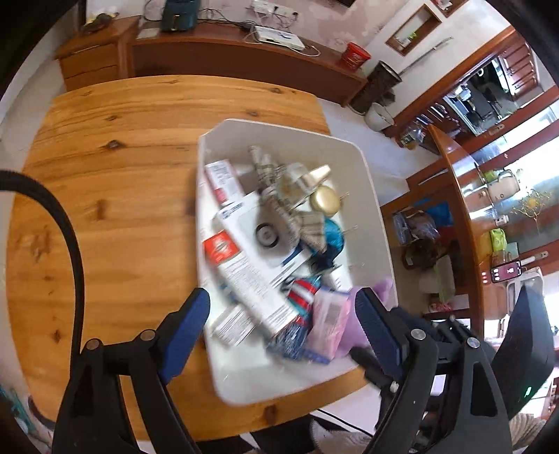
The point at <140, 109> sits 0.28 m from the camera.
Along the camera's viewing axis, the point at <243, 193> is 0.32 m out.
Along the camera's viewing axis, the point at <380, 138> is 1.74 m out.
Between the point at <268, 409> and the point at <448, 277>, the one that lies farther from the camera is the point at <448, 277>.
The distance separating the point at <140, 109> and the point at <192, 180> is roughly 0.19 m.
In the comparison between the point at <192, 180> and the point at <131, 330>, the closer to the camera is the point at <131, 330>.
